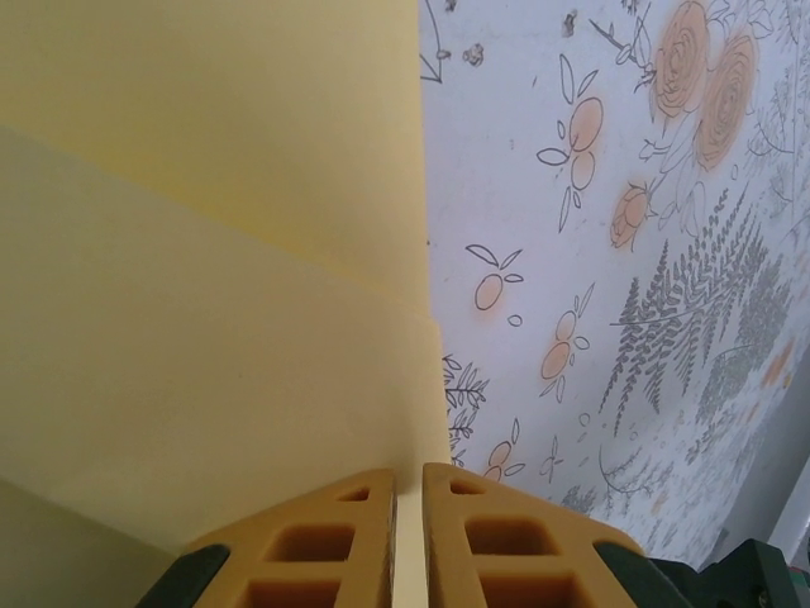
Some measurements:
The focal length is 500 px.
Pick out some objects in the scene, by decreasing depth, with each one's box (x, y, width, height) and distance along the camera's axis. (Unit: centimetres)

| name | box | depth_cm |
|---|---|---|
| yellow paper sheet | [0, 0, 429, 314] | 6.2 |
| yellow paper sheet | [0, 130, 448, 420] | 6.1 |

